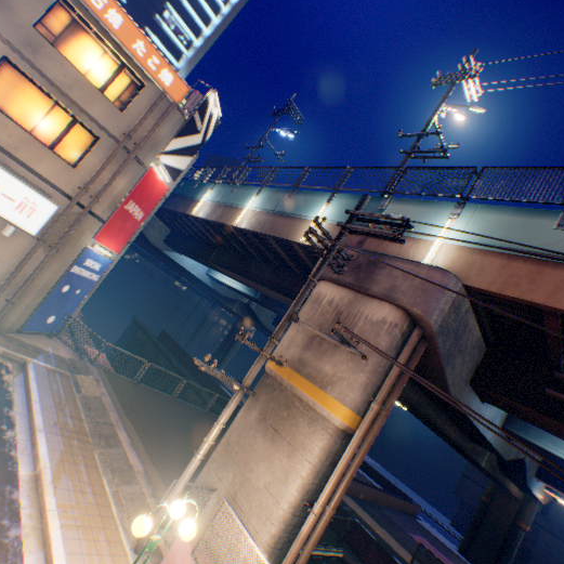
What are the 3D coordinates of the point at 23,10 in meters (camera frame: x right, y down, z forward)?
(-8.75, -9.19, 10.99)

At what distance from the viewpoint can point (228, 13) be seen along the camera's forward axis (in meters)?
42.1

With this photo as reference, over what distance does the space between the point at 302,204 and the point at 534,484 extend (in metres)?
23.4

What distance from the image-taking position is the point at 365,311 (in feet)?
31.2

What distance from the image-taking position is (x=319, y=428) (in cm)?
858

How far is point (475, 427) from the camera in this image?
1280 cm

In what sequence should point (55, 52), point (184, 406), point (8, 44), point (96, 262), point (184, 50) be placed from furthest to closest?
point (184, 50)
point (184, 406)
point (96, 262)
point (55, 52)
point (8, 44)

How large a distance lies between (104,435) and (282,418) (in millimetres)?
5923

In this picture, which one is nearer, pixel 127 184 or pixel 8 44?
pixel 8 44

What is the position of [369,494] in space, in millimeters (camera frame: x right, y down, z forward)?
(6328, 15448, 26164)

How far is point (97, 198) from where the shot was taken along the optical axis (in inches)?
535

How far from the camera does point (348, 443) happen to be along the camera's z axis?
8816mm

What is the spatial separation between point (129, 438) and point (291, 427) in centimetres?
595

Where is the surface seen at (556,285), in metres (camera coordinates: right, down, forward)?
(6.04, 0.05, 7.96)

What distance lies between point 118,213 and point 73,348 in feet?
21.6

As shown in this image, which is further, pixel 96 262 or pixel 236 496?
pixel 96 262

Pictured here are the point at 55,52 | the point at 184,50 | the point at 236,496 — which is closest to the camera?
the point at 236,496

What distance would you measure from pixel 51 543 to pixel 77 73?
14.5 metres

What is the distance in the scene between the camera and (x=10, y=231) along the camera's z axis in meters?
12.0

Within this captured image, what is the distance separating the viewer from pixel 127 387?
15.7 metres

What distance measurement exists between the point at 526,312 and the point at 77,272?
53.7ft

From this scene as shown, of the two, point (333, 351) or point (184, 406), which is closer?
point (333, 351)

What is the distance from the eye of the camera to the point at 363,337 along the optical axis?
9.13m
